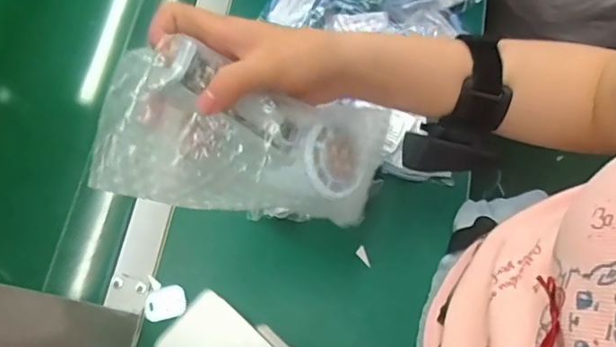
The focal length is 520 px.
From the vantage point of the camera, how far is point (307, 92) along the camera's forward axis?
0.320 metres

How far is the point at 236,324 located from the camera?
45.0 centimetres

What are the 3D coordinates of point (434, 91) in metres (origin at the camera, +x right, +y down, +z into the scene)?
(0.084, -0.055, 0.345)

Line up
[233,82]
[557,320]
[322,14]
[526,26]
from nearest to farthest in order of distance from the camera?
[557,320] → [233,82] → [322,14] → [526,26]

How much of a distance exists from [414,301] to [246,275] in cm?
17.0

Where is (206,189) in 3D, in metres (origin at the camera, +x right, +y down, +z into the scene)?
(-0.061, 0.010, 0.310)

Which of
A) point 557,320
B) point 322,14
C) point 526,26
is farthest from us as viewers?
point 526,26

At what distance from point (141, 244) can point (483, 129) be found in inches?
13.92

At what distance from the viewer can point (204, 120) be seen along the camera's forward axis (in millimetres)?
301

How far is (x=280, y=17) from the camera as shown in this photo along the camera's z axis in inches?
22.87

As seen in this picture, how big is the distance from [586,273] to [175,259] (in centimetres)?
40.0

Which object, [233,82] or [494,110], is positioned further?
[494,110]

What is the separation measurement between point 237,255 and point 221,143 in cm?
24.7

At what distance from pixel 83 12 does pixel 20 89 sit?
0.202m

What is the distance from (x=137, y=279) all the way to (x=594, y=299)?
0.423 meters

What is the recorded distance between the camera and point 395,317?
0.506 meters

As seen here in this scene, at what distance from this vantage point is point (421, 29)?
530 mm

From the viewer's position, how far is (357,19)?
0.595 metres

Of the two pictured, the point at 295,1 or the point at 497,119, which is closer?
the point at 497,119

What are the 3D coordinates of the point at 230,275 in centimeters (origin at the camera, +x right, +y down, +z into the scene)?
(-7.8, 10.4, 52.4)

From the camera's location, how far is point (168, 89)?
0.292 meters

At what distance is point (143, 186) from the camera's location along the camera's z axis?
299 millimetres

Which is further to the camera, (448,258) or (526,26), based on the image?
(526,26)
